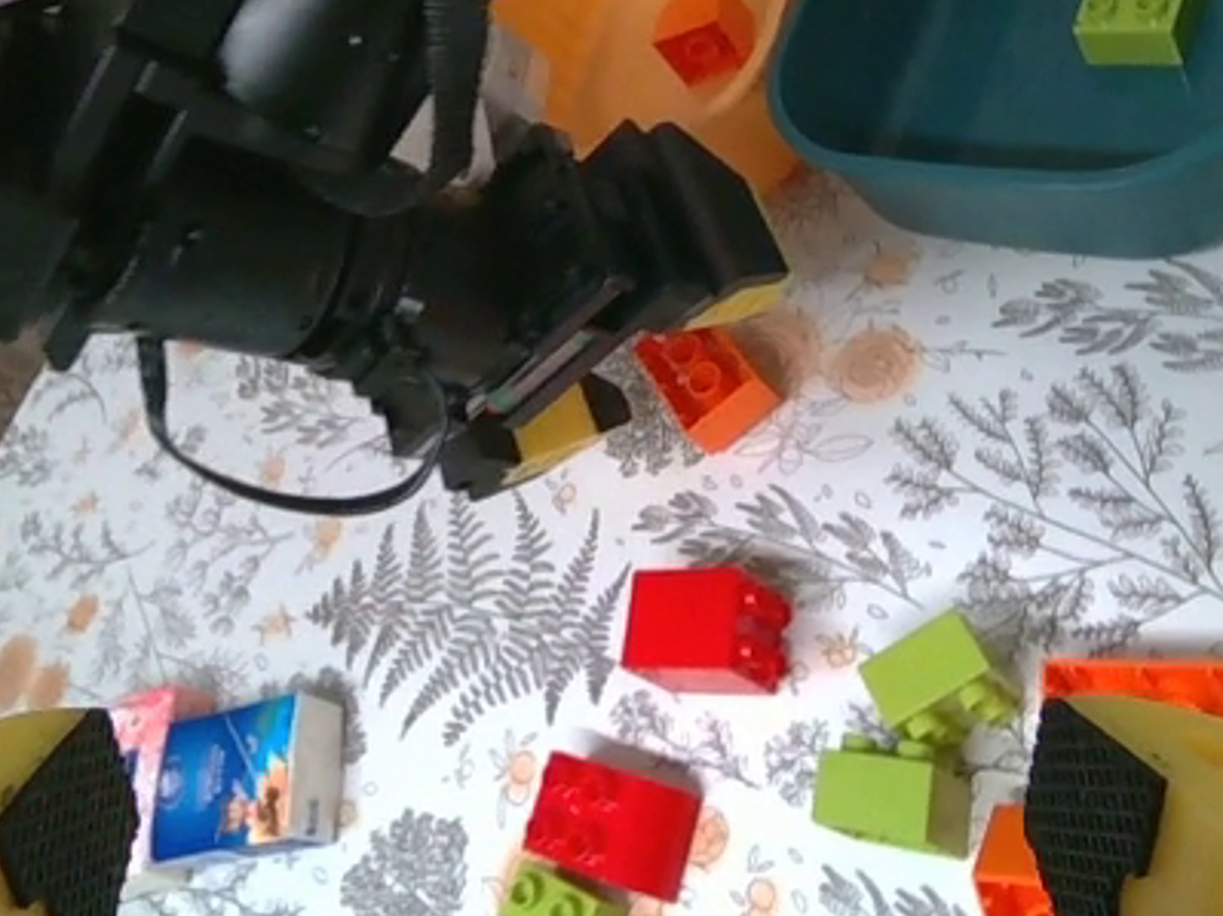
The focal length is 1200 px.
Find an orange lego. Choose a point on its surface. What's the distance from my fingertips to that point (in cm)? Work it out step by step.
Where the fingertips would meet: at (582, 758), depth ≈ 9.3 cm
Orange lego: at (703, 29), depth ≈ 49.0 cm
Ahead = object depth - fingertip depth = 49.0 - 9.3 = 39.7 cm
Right of the fingertips ≈ 5.5 cm
Down from the fingertips ≈ -14.7 cm
Total distance = √(ahead² + right² + down²) = √(39.7² + 5.5² + (-14.7)²) = 42.7 cm
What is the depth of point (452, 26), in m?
0.243
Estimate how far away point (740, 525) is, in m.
0.406
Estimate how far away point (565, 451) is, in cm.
38.8
